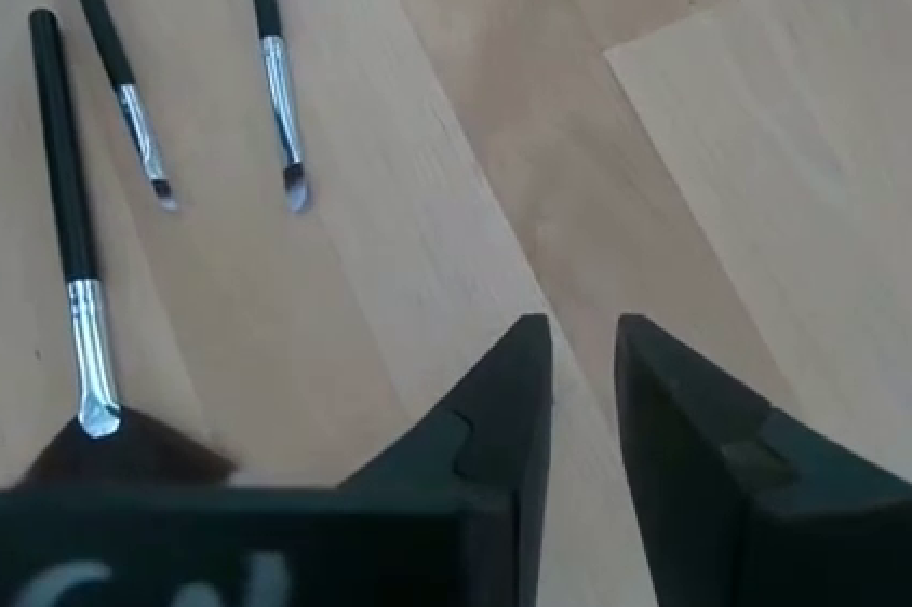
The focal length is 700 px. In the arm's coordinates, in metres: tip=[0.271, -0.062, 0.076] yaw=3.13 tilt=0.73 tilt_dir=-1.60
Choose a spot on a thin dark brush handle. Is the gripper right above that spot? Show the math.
Thin dark brush handle: pixel (48, 50)
Where the gripper would land: (555, 424)
Gap right in the picture ≈ -0.144 m
Gap up in the picture ≈ 0.101 m
Picture right, in the arm's axes = (cos(yaw), sin(yaw)) = (cos(3.13), sin(3.13)) = (-1.000, 0.012)
Picture up, in the arm's axes = (-sin(yaw), cos(yaw)) = (-0.012, -1.000)
Move = gap right · picture right + gap up · picture up = -0.144 · (-1.000, 0.012) + 0.101 · (-0.012, -1.000) = (0.143, -0.103) m
Target = tip + move = (0.271, -0.062) + (0.143, -0.103) = (0.414, -0.165) m
Length of the move = √(0.143² + (-0.103)²) = 0.176 m
Lined up (within 0.02 m)? 0.176 ≥ 0.02, so no
